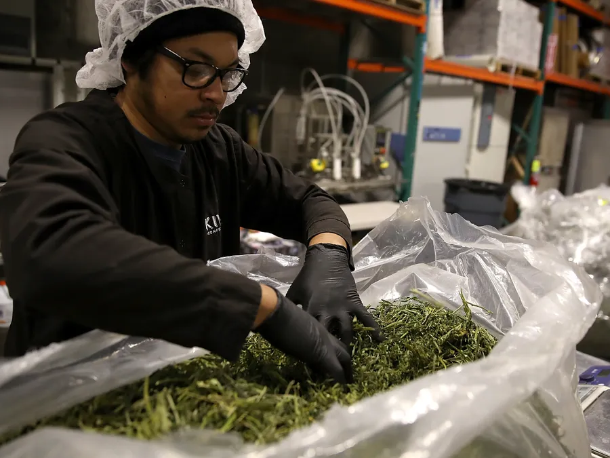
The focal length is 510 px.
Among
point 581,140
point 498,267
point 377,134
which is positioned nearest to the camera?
point 498,267

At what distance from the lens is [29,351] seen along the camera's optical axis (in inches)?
34.1

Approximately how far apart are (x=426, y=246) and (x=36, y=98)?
7.71 ft

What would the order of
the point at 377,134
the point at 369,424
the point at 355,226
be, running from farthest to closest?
the point at 377,134 → the point at 355,226 → the point at 369,424

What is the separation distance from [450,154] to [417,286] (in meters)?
2.50

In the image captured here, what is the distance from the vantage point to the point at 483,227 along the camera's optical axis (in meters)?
1.12

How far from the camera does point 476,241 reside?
1083 millimetres

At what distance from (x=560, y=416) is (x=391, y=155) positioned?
2.70 m

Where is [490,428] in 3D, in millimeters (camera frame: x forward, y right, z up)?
(637, 234, -251)

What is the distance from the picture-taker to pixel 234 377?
2.34 ft

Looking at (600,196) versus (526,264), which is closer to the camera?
(526,264)

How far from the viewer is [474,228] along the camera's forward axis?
1.10 meters

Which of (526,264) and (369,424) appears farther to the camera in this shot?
(526,264)

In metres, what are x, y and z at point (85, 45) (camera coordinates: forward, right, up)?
(2.57, -1.07, 0.90)

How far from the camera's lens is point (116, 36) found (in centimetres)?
93

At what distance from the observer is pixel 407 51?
310 cm

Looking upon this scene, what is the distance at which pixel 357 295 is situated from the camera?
947 millimetres

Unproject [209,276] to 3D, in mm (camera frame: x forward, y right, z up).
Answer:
(646, -119, -59)

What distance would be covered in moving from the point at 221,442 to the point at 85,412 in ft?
0.60

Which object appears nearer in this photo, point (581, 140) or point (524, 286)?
point (524, 286)

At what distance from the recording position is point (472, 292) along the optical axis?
1.06 metres

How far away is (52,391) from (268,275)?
0.58 m

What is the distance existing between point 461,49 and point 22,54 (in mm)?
2633
